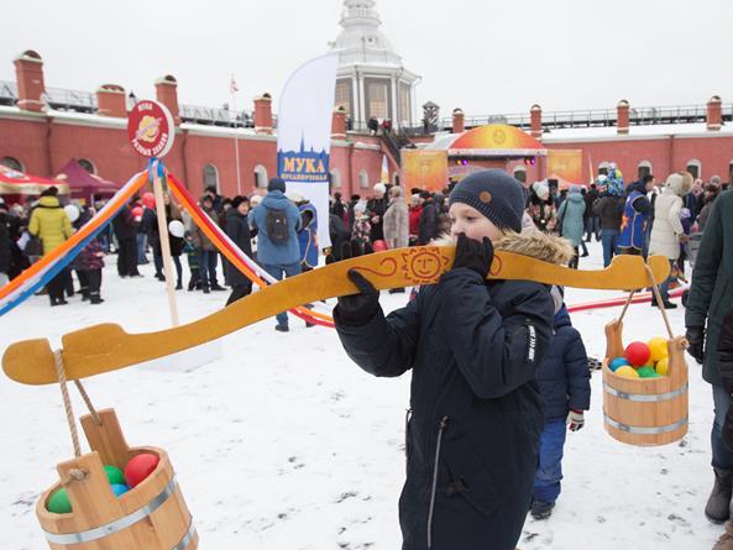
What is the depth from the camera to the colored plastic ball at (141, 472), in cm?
194.9
